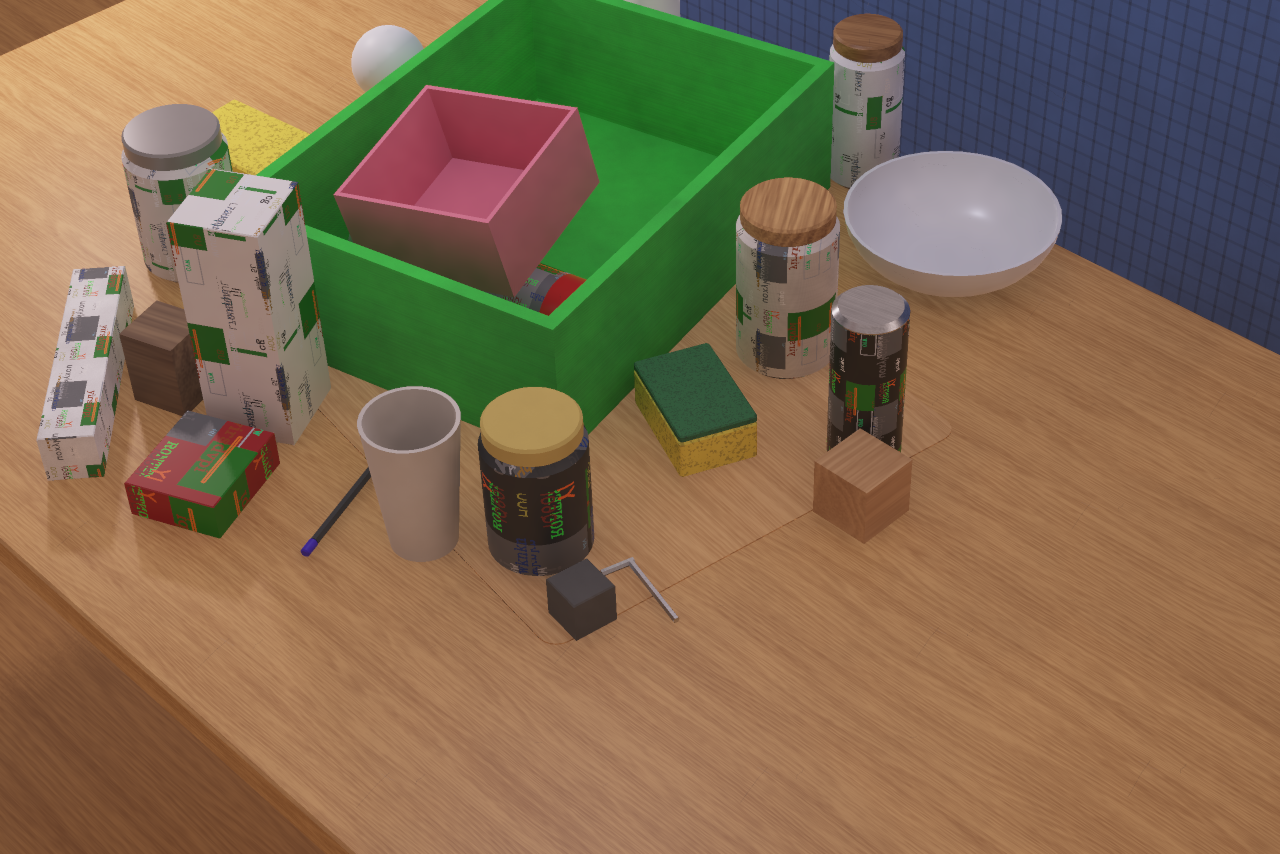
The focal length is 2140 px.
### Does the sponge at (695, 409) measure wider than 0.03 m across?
yes

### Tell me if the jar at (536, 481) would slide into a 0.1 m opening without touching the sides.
yes

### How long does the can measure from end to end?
0.10 m

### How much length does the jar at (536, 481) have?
0.13 m

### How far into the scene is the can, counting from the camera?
1.45 m

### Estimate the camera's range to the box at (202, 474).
1.49 m

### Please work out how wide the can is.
0.05 m

